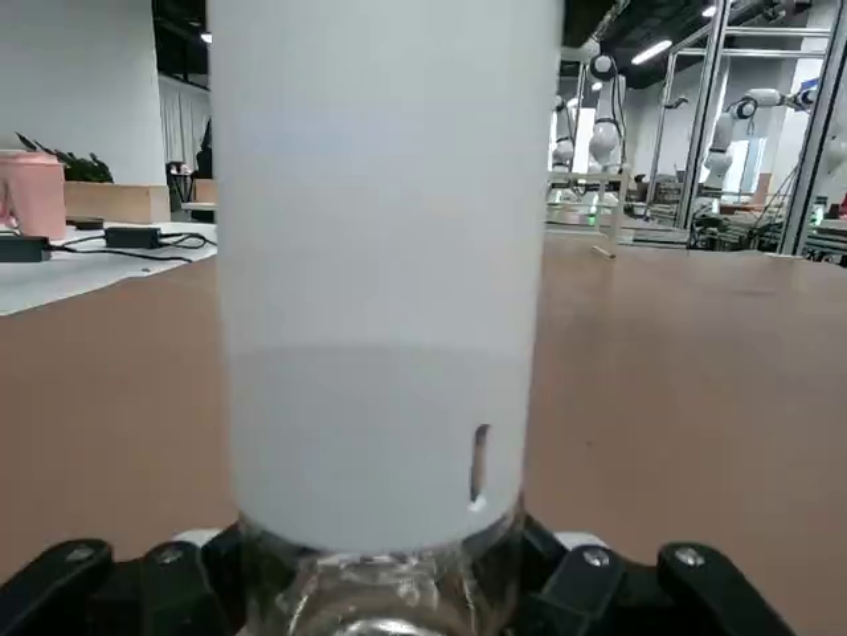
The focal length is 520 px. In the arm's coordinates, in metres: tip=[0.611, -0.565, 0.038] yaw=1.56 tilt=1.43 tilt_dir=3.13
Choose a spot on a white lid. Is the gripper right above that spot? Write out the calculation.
White lid: pixel (384, 265)
Spot straight below the gripper: (395, 605)
Error right in the image ≈ 0.001 m
Error up in the image ≈ -0.062 m (measured parallel to the ground, though from here the point appears above the landing spot)
Image right, in the arm's axes = (cos(yaw), sin(yaw)) = (cos(1.56), sin(1.56)) = (0.011, 1.000)
Image up, in the arm's axes = (-sin(yaw), cos(yaw)) = (-1.000, 0.011)
Move = error right × image right + error up × image up = 0.001 × (0.011, 1.000) + (-0.062) × (-1.000, 0.011) = (0.062, 0.000) m
Target = tip + move = (0.611, -0.565) + (0.062, 0.000) = (0.673, -0.565) m
Distance to move = √(0.062² + 0.000²) = 0.062 m
Lined up (within 0.02 m)? 0.062 ≥ 0.02, so no
